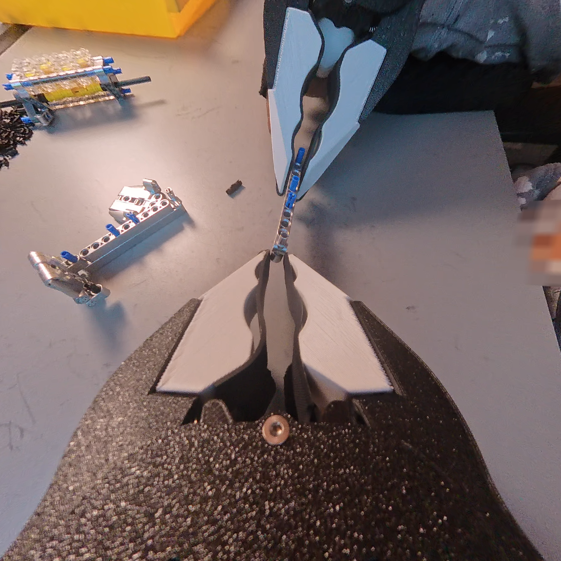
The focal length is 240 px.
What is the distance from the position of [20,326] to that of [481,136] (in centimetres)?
41.4

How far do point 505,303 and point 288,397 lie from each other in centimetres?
16.0

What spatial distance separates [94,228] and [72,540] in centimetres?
21.3

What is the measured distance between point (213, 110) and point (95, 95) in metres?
0.13

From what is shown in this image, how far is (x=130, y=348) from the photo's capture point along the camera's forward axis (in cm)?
15.5

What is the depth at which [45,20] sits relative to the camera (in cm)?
31.3

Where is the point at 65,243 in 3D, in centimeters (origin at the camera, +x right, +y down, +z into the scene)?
(-17.2, -3.0, 18.9)

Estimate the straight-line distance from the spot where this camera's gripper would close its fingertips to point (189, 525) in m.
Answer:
0.13

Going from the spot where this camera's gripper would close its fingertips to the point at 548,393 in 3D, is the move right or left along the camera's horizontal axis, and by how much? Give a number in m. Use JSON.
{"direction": "right", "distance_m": 0.158}

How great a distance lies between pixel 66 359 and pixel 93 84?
26.1 centimetres

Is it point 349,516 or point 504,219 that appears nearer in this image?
point 349,516

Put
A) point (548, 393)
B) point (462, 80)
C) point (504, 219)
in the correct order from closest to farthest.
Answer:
point (548, 393)
point (504, 219)
point (462, 80)

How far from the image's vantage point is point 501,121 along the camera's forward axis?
28.4 cm

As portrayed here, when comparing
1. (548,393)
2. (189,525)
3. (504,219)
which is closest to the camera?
(189,525)

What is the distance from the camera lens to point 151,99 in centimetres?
26.0

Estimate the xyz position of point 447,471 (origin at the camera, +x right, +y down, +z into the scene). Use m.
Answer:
(0.035, 0.040, 0.049)

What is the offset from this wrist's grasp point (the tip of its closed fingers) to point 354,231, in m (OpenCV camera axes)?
(0.059, -0.025, 0.035)

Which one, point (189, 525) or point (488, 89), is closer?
point (189, 525)

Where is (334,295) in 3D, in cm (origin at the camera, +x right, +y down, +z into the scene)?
(2.3, 0.6, 10.0)

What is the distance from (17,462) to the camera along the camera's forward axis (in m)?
0.13

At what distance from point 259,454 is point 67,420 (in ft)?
0.53

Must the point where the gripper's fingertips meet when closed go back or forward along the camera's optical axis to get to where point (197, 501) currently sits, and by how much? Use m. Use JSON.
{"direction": "back", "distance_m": 0.111}

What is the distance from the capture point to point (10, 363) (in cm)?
15.3

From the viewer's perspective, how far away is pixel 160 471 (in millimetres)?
46

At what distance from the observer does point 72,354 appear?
6.08 inches

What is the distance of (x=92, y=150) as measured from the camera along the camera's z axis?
0.754 feet

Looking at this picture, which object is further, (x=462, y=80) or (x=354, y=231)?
(x=462, y=80)
